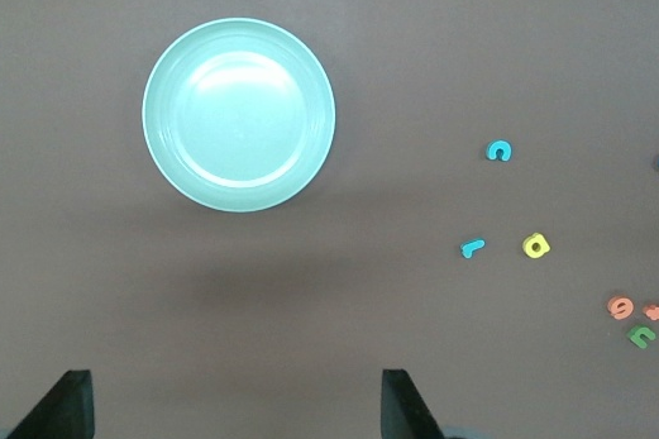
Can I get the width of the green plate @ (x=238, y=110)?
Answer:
19.6 centimeters or so.
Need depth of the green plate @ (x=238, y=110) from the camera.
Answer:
It's about 52.1 centimeters away.
